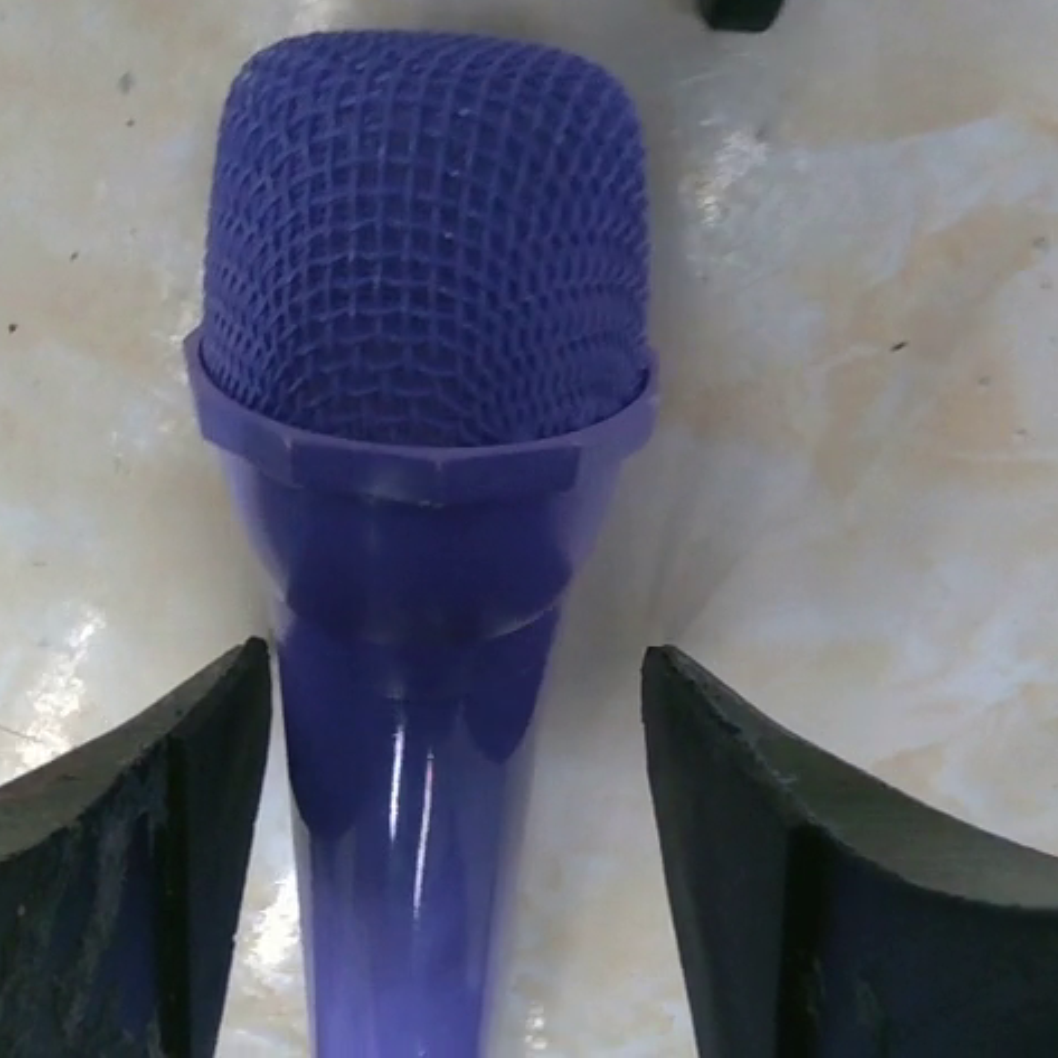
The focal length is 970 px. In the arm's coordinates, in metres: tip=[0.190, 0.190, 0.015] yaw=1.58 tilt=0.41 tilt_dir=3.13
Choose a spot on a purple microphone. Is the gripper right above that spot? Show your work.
Purple microphone: at (419, 354)
Spot straight below the gripper: (455, 661)
Gap right in the picture ~ -0.003 m
Gap up in the picture ~ 0.058 m
Picture right, in the arm's axes = (cos(yaw), sin(yaw)) = (cos(1.58), sin(1.58)) = (-0.009, 1.000)
Picture up, in the arm's axes = (-sin(yaw), cos(yaw)) = (-1.000, -0.009)
Move = gap right * picture right + gap up * picture up = -0.003 * (-0.009, 1.000) + 0.058 * (-1.000, -0.009) = (-0.058, -0.004) m
Goal = tip + move = (0.190, 0.190) + (-0.058, -0.004) = (0.132, 0.186) m
Distance to move = sqrt((-0.058)**2 + (-0.004)**2) = 0.058 m
Lined up (within 0.02 m)? 0.058 >= 0.02, so no
